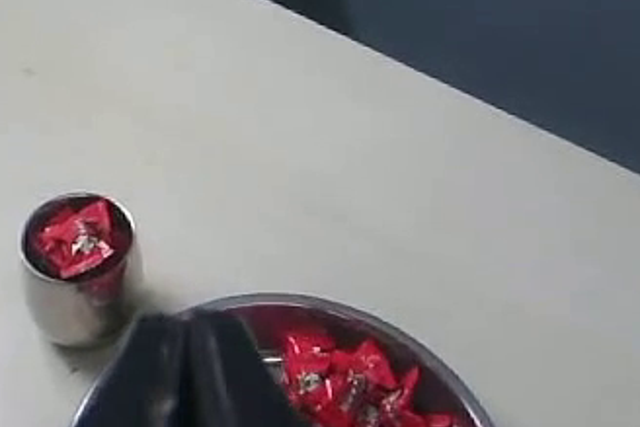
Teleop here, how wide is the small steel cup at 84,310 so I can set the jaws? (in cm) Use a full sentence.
To fit around the small steel cup at 84,310, the fingers should spread 6.6 cm.
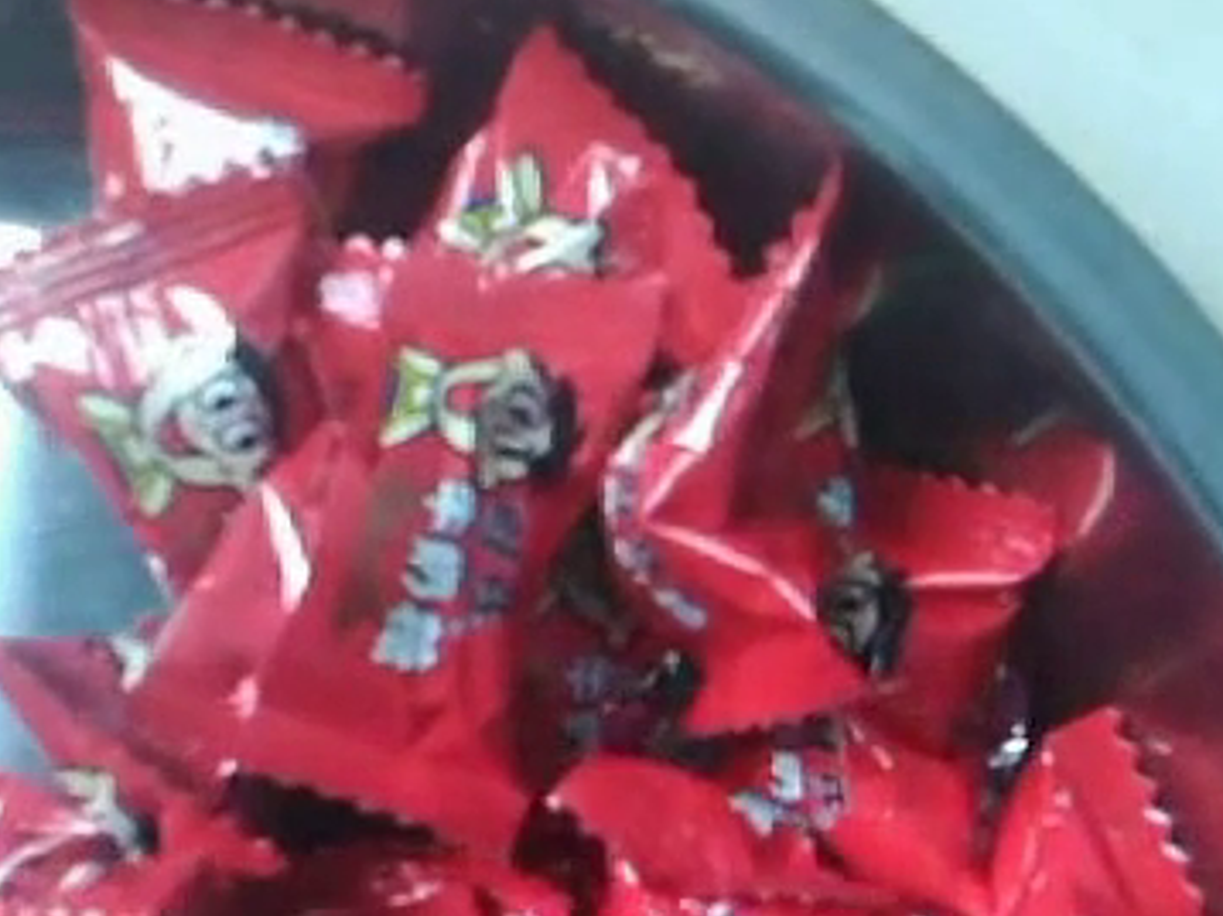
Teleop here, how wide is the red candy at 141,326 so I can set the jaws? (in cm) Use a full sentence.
To fit around the red candy at 141,326, the fingers should spread 2.6 cm.
